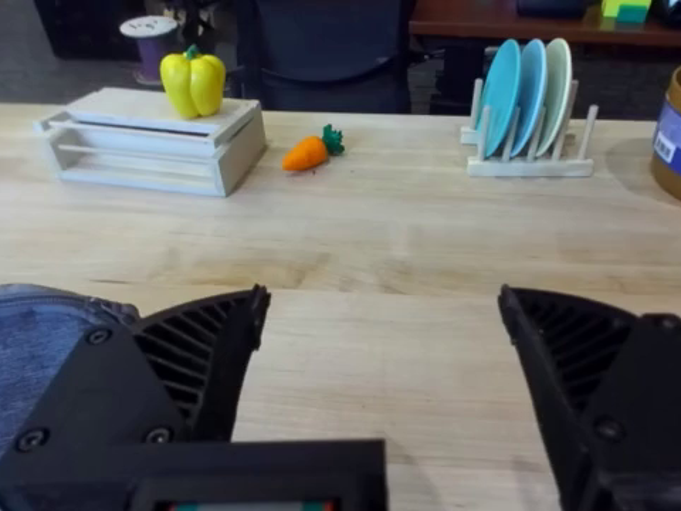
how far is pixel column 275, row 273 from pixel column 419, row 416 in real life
Close to 16.8cm.
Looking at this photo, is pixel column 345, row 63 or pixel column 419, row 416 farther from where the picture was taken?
Pixel column 345, row 63 is further away.
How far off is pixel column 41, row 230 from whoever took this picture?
Around 48.2cm.
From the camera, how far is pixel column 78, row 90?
Close to 282.2cm.
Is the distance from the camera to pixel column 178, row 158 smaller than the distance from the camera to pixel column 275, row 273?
no
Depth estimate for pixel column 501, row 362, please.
Around 34.3cm.
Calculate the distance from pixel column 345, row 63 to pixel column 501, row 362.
Best guess: 119.4cm.
